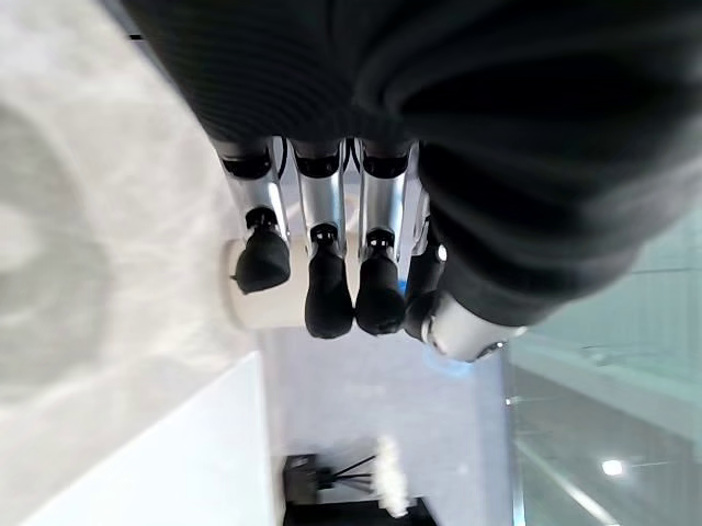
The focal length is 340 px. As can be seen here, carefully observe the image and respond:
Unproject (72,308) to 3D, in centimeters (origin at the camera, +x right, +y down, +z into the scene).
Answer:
(-11.8, 1.0, 14.2)

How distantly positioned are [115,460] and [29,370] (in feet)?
0.215

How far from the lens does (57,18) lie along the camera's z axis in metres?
0.138

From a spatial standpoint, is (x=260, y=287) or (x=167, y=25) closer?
(x=167, y=25)

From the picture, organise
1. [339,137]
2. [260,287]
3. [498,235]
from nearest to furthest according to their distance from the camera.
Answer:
[498,235] → [339,137] → [260,287]

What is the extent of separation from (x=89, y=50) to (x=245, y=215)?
0.377ft

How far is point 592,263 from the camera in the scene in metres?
0.060

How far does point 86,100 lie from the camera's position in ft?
0.505

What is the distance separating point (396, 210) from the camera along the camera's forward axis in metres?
0.139

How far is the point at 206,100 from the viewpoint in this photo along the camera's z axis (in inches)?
2.91

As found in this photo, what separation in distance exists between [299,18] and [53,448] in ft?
0.543

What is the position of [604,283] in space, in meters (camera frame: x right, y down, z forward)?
(0.046, 0.000, 0.065)

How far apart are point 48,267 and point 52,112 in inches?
2.44

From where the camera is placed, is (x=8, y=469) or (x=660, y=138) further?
(x=8, y=469)

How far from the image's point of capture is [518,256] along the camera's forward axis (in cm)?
6.2

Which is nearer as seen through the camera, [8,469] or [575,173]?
[575,173]

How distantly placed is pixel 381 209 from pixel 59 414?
148mm

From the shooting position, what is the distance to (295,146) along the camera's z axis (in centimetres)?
12.4

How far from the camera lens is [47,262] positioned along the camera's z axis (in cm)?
13.2

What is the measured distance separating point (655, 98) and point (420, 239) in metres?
0.093

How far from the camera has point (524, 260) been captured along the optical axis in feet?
0.205

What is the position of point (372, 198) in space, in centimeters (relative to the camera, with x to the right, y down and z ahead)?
(0.5, -3.3, 13.5)

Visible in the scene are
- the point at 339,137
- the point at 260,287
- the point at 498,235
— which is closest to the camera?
the point at 498,235
